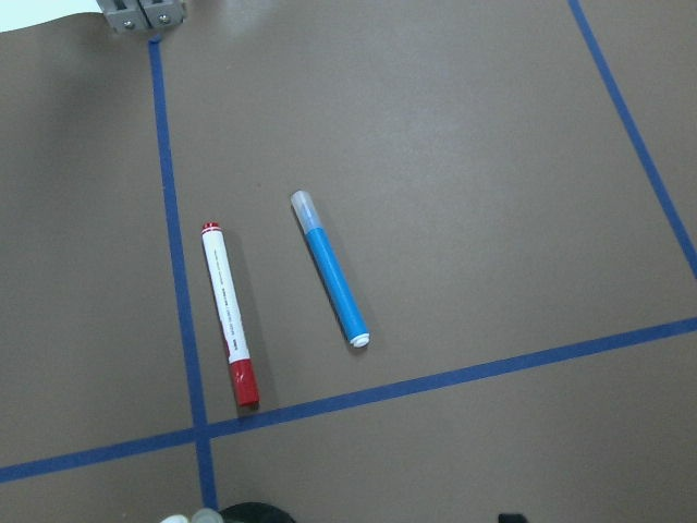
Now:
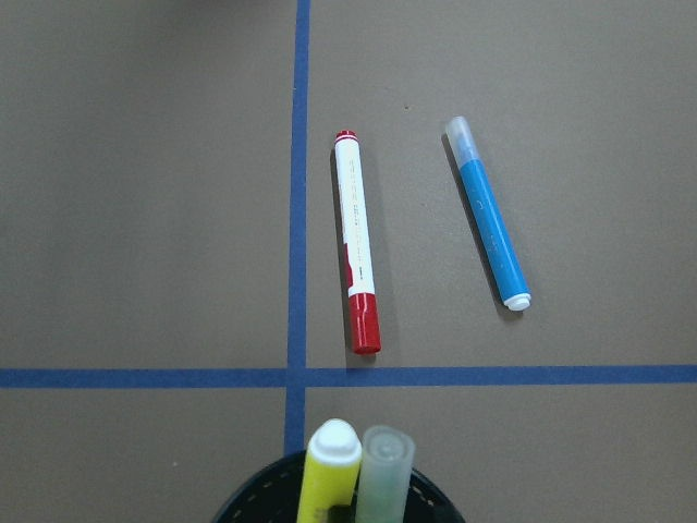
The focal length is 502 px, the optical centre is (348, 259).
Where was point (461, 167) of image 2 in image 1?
[306, 233]
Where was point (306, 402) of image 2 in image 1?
[212, 450]
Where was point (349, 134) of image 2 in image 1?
[211, 226]
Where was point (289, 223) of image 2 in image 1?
[177, 310]
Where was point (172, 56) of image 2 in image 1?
[56, 177]
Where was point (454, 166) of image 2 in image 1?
[302, 232]
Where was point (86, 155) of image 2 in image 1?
[3, 285]
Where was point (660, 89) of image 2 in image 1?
[466, 124]
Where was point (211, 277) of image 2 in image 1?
[124, 368]
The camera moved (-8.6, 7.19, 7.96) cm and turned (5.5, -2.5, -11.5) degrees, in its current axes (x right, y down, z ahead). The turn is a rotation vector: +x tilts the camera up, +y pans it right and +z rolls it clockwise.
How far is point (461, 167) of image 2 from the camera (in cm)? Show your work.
In image 1: (306, 233)
Lens distortion: small
With the camera's turn undone = (306, 233) rotated by (-5.5, 2.5, 11.5) degrees = (329, 275)
Disparity in x = 329 - 461 = -132 px
Pixels from centre = 329 - 348 = -19 px
Depth = (focal length · move right - pixels from centre · move ahead) / disparity = (502 · (-8.6) - (-19) · 7.96) / (-132) = (-4317.2 - (-151.24)) / (-132) = -4165.96 / (-132) = 31.6 cm
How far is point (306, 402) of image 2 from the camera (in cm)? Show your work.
In image 1: (212, 450)
Lens distortion: small
With the camera's turn undone = (212, 450) rotated by (-5.5, 2.5, 11.5) degrees = (189, 474)
Disparity in x = 189 - 306 = -117 px
Pixels from centre = 189 - 348 = -159 px
Depth = (focal length · move right - pixels from centre · move ahead) / disparity = (502 · (-8.6) - (-159) · 7.96) / (-117) = (-4317.2 - (-1265.64)) / (-117) = -3051.56 / (-117) = 26.1 cm
